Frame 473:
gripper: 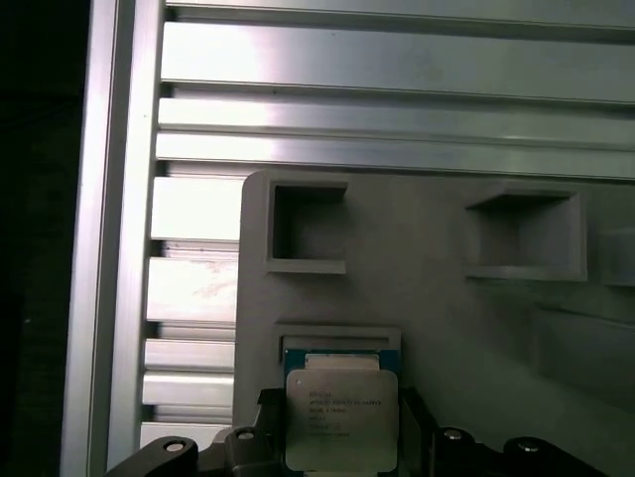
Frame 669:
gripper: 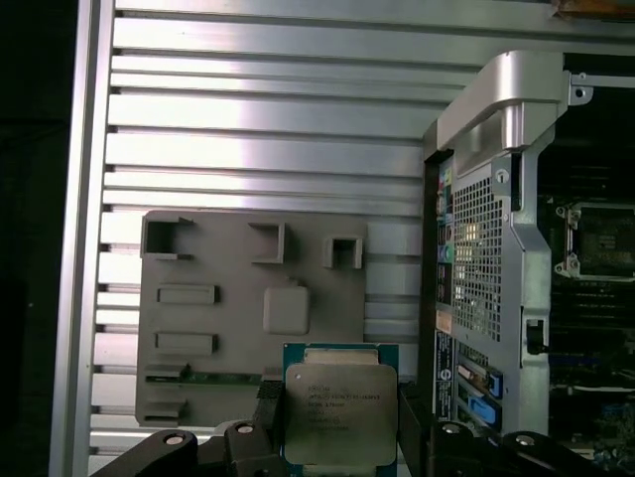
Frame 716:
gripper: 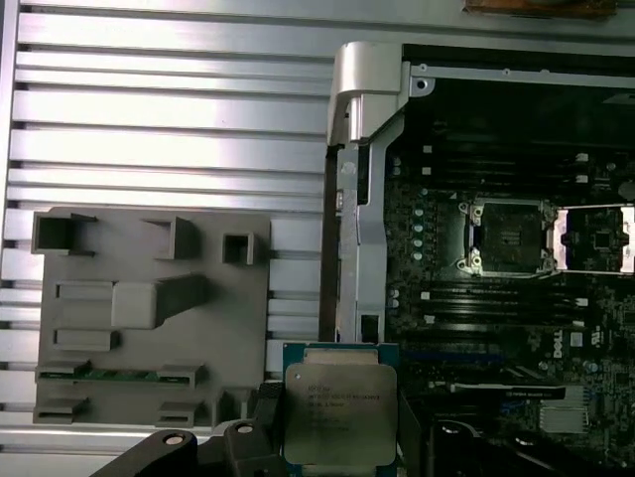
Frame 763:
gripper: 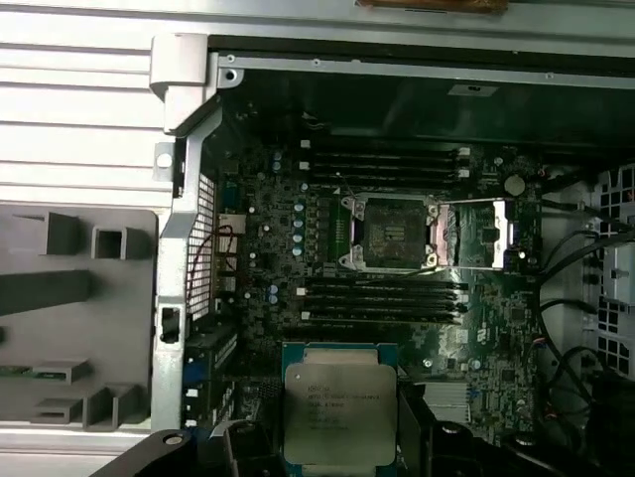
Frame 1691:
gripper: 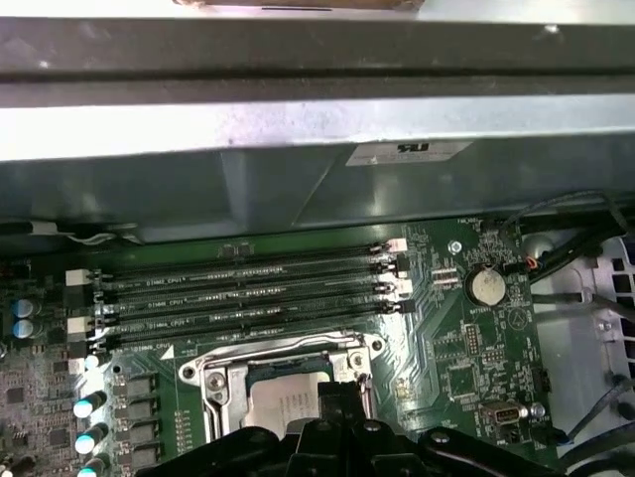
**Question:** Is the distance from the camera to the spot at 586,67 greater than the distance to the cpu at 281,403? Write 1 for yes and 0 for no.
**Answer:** 0

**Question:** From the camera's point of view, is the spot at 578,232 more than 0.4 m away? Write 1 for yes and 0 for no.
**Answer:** 0

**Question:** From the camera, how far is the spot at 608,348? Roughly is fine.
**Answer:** 0.24 m

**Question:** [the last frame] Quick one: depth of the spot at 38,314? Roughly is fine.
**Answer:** 0.18 m

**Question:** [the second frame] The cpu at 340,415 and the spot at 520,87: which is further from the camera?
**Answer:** the spot at 520,87

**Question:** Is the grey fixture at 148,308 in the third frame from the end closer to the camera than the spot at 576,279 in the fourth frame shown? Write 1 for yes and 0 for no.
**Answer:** 1

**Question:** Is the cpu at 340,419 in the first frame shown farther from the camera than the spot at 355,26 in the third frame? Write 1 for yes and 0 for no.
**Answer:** 0

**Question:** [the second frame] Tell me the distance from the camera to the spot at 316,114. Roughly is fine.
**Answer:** 0.40 m

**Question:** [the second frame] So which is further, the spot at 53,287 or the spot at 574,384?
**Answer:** the spot at 53,287

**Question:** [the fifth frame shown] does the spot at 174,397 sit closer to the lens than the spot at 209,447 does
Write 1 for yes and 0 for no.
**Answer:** 0

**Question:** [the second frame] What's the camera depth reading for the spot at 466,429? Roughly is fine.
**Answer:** 0.11 m

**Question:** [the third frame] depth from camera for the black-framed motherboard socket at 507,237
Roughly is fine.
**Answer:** 0.38 m

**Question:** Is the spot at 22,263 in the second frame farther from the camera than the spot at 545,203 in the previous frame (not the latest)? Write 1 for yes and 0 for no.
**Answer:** 1

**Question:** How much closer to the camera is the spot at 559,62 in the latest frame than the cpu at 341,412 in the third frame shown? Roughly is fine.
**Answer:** 0.08 m

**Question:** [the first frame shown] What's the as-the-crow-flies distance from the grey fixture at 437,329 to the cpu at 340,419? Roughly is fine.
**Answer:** 0.07 m

